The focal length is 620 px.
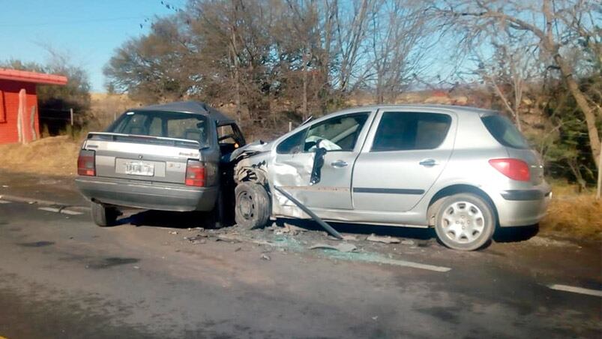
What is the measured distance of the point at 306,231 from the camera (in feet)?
26.9

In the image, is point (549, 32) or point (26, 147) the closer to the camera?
point (549, 32)

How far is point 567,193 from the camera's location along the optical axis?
1082 cm

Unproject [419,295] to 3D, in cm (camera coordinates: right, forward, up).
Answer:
(107, 553, -114)

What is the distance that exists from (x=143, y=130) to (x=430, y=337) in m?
5.64

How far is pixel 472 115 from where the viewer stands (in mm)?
7211

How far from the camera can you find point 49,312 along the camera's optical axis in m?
5.00

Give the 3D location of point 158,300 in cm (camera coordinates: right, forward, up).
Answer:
(-123, 532, -113)

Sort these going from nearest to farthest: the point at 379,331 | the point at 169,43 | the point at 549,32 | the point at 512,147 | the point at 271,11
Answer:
the point at 379,331, the point at 512,147, the point at 549,32, the point at 271,11, the point at 169,43

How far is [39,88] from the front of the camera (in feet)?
84.6

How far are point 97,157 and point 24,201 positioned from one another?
4.11m

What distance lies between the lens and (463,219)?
7.07 metres

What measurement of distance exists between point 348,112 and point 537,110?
6.34 metres

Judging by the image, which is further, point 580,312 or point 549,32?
point 549,32

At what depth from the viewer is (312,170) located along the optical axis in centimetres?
777

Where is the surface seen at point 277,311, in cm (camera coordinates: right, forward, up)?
(-19, 506, -117)

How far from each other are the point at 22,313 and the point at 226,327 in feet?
5.59

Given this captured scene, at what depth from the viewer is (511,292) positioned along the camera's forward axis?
563 centimetres

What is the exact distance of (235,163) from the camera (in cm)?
848

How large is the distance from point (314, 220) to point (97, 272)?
280 centimetres

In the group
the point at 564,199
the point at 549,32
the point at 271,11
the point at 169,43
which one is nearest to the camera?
the point at 564,199

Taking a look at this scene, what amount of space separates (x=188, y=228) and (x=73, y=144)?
39.7 feet

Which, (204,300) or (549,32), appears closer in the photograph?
(204,300)
